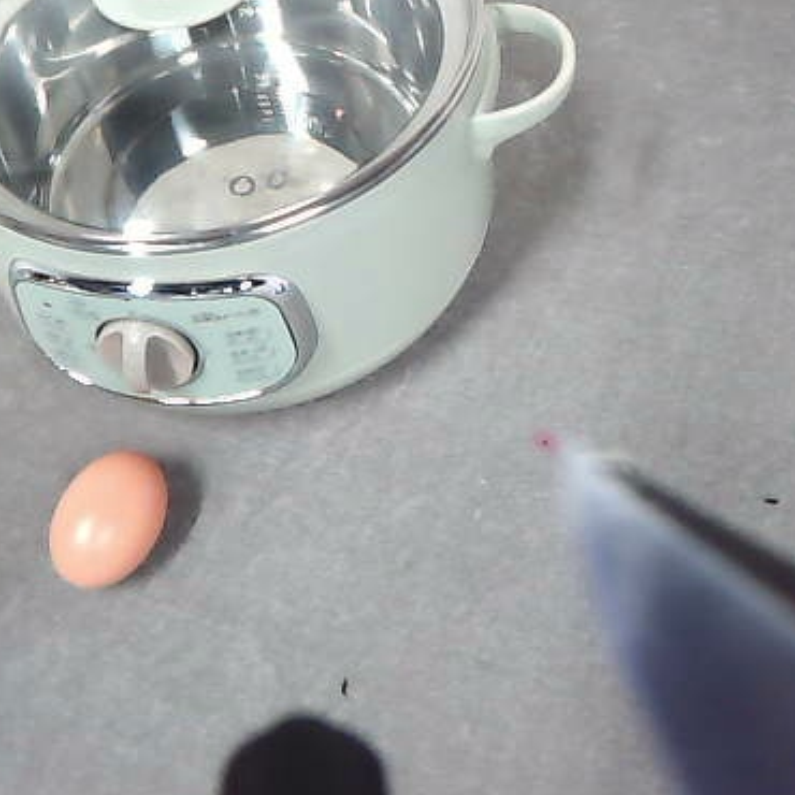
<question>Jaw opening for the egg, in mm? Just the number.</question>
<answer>43</answer>
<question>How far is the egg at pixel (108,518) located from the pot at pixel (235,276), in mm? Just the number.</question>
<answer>118</answer>
